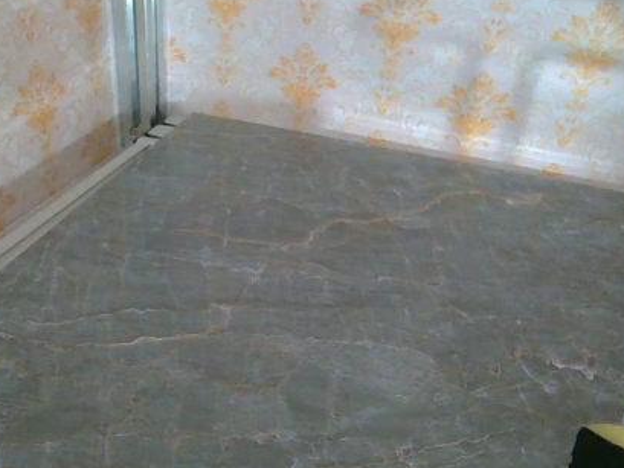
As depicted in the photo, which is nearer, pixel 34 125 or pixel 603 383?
pixel 603 383

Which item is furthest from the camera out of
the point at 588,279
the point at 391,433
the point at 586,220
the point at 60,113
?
the point at 60,113

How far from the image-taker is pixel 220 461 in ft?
0.737

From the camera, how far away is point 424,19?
46.1 cm

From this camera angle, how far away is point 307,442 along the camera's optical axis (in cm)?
23.6

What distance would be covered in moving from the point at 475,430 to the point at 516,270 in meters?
0.132

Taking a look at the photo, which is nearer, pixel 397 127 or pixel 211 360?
pixel 211 360

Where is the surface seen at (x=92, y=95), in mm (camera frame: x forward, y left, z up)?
(488, 184, 116)

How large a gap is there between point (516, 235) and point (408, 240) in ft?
0.242

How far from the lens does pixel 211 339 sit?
11.05 inches

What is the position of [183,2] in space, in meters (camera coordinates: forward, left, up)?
(0.505, 0.110, 0.198)

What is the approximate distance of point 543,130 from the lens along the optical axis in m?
0.476

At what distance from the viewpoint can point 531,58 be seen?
0.455 metres

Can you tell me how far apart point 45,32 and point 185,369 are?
290 mm

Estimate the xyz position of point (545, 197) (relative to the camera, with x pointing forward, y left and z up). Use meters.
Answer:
(0.442, -0.166, 0.026)

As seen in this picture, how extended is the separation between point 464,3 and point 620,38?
0.109 m

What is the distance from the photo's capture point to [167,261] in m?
0.329

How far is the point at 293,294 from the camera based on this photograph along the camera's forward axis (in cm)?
31.5

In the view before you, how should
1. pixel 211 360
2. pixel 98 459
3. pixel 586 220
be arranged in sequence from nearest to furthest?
pixel 98 459, pixel 211 360, pixel 586 220

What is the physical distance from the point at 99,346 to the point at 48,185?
239 mm

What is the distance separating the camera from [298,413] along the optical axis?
24.9 centimetres

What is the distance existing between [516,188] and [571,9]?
0.423ft

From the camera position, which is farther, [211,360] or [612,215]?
[612,215]
